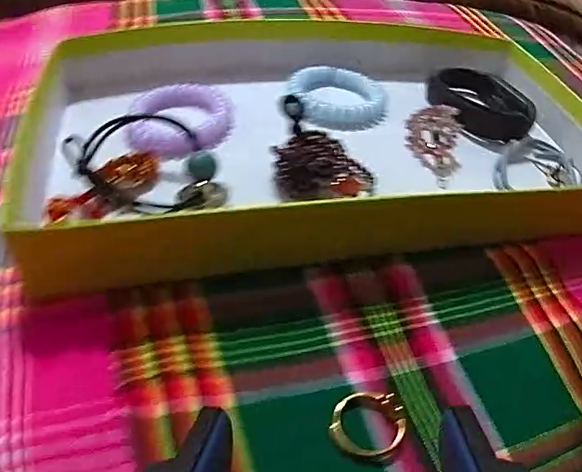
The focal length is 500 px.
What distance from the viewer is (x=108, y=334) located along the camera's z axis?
0.151 metres

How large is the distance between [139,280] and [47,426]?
5.7 centimetres

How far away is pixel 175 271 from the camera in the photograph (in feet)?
0.535

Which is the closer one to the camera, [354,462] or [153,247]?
[354,462]

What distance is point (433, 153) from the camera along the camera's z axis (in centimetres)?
23.4

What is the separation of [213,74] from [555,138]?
0.661ft

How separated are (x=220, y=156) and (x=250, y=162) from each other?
0.013m

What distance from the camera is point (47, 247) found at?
14.1 centimetres

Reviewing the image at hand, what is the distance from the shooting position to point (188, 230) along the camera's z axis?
149 mm

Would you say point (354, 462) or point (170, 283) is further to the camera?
point (170, 283)

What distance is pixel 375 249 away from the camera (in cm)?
18.0

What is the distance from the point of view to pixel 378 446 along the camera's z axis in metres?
0.134

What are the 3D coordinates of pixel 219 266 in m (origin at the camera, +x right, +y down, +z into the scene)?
(-0.024, 0.010, 0.167)

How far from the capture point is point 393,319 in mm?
167

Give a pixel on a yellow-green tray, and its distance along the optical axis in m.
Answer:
(307, 240), 0.167 m

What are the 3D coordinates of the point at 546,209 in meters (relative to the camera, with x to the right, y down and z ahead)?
(0.103, -0.013, 0.186)

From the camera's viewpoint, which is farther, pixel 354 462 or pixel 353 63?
pixel 353 63

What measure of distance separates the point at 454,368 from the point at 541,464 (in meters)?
0.044

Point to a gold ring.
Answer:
(366, 426)
